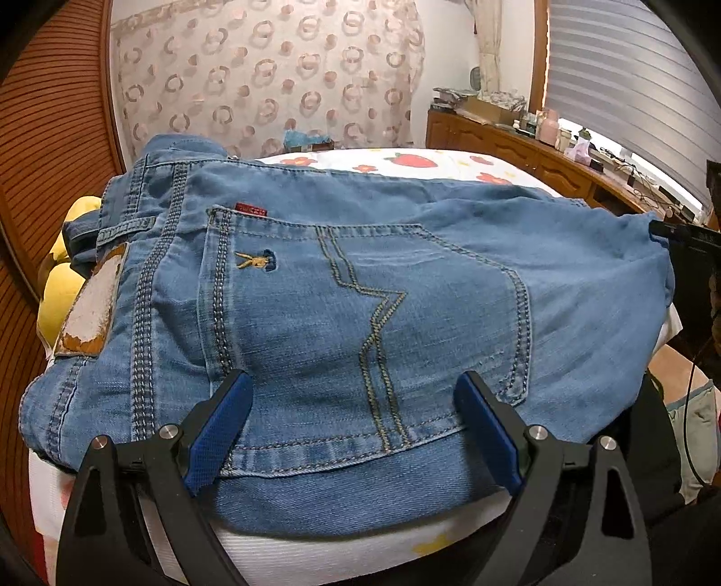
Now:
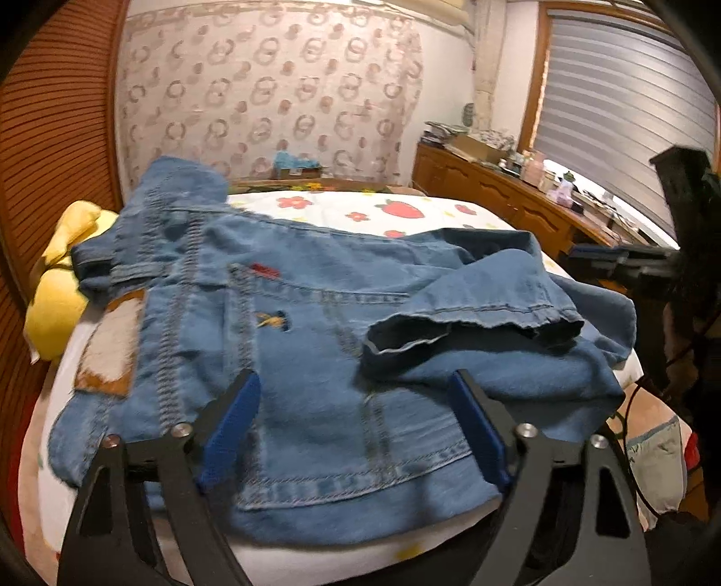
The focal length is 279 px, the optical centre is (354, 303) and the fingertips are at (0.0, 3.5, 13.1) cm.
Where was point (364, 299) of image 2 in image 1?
[368, 231]
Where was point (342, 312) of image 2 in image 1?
[341, 246]
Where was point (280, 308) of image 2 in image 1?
[267, 247]
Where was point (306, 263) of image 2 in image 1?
[301, 202]
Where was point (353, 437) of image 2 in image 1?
[351, 393]
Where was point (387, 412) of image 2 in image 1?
[394, 360]
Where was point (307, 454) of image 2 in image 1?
[294, 412]
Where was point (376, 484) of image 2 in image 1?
[383, 449]
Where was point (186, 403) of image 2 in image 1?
[161, 357]
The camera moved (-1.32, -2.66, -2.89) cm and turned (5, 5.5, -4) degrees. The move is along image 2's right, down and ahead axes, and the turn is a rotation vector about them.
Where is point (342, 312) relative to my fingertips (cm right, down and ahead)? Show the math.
Same point in image 1: (341, 246)
Lens distortion: small
With the camera's turn undone = (341, 246) rotated by (-5, -5.5, 4) degrees = (317, 269)
Shift in y = 269 - 312 = -43 px
Pixels from centre = 269 - 303 = -34 px
Depth = (focal length * move down - pixels from centre * move ahead) / shift = (279 * (-2.66) - (-34) * (-2.89)) / (-43) = (-742.14 - 98.26) / (-43) = -840.4 / (-43) = 19.5 cm
Right of the camera = (x - centre x) * depth / focal length = (342 - 354) * 19.5 / 279 = -0.8 cm
Down from the camera = (y - centre y) * depth / focal length = (312 - 303) * 19.5 / 279 = 0.6 cm
From the fingertips = (right, down, depth) - fingertips = (-0.8, 0.6, 19.5) - (0.0, 3.5, 13.1) = (-0.8, -2.9, 6.4) cm
Between the fingers? no
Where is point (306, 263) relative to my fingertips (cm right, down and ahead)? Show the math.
Same point in image 1: (301, 202)
Lens distortion: too large to triangulate
Depth ≈ 22.3 cm
Right of the camera = (x - centre x) * depth / focal length = (306 - 354) * 22.3 / 279 = -3.8 cm
Down from the camera = (y - centre y) * depth / focal length = (263 - 303) * 22.3 / 279 = -3.2 cm
From the fingertips = (right, down, depth) - fingertips = (-3.8, -3.2, 22.3) - (0.0, 3.5, 13.1) = (-3.8, -6.7, 9.2) cm
Between the fingers? no
